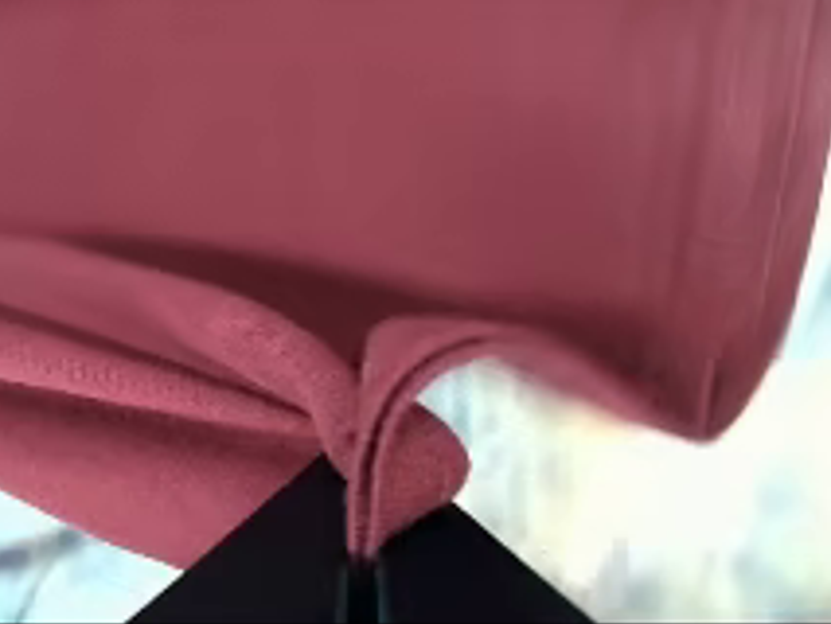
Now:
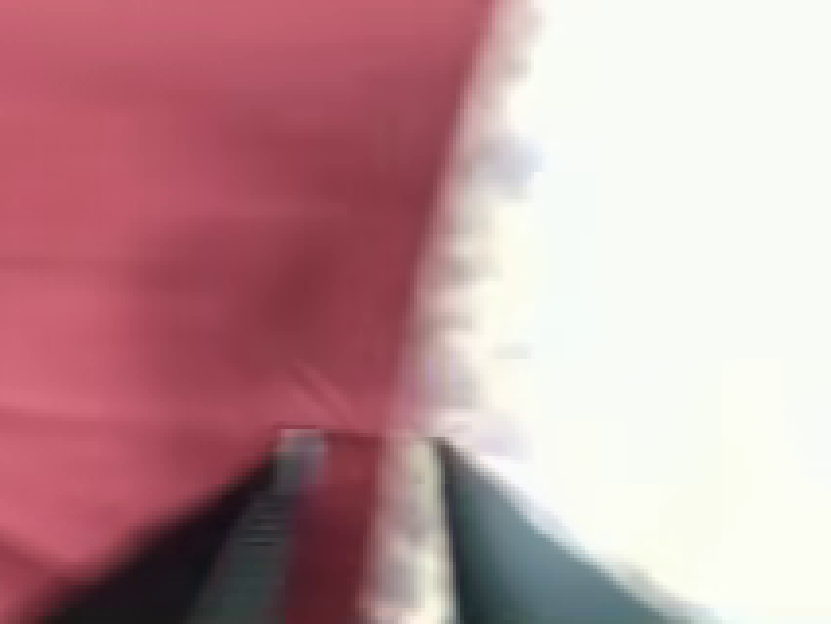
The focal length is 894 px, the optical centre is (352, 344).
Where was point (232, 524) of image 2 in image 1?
on the gripper
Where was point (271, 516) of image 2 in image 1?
on the gripper
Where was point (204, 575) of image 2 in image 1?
on the gripper
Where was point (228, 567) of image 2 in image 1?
on the gripper
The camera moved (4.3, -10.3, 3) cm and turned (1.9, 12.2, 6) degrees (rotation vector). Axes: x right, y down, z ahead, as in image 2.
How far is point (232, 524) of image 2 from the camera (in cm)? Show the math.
Match in image 1: it moves with the camera, so can't triangulate
Depth ≈ 15.3 cm
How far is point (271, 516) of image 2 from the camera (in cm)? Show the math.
Match in image 1: it moves with the camera, so can't triangulate
Depth ≈ 15.9 cm
